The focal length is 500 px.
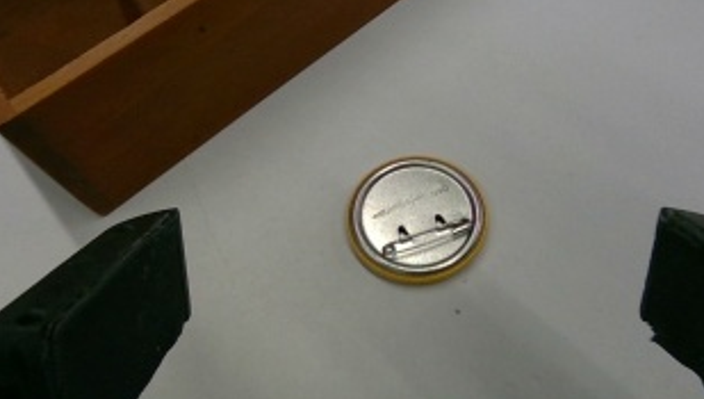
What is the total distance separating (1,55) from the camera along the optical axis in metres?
0.176

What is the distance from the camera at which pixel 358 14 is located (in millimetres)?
198

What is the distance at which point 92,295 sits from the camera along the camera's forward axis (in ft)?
0.212

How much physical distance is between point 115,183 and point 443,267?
0.110 meters

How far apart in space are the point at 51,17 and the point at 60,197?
6.5 cm

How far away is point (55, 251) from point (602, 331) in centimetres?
17.2

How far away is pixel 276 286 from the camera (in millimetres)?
151

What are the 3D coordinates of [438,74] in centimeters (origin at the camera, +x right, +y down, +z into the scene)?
(3.3, -4.8, 18.6)

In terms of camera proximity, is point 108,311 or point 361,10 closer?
point 108,311

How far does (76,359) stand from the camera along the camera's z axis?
6.1 centimetres

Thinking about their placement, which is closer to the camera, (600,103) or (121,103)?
(121,103)

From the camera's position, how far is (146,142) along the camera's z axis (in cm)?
16.4

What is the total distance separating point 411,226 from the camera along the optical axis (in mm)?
153

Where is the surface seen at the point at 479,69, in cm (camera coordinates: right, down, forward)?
(4.8, -4.9, 18.5)

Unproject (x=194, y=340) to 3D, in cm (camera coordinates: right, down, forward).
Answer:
(-4.6, 4.1, 14.6)

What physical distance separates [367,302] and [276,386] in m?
0.034

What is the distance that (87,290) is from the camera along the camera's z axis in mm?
64

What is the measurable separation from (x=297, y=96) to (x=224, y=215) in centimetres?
5.4

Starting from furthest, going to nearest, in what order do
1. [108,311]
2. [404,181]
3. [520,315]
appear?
[404,181], [520,315], [108,311]

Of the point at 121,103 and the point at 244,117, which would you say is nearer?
the point at 121,103

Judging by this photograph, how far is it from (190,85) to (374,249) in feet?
0.262

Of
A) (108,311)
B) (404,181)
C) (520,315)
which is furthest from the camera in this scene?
(404,181)

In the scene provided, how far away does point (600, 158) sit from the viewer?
160 millimetres
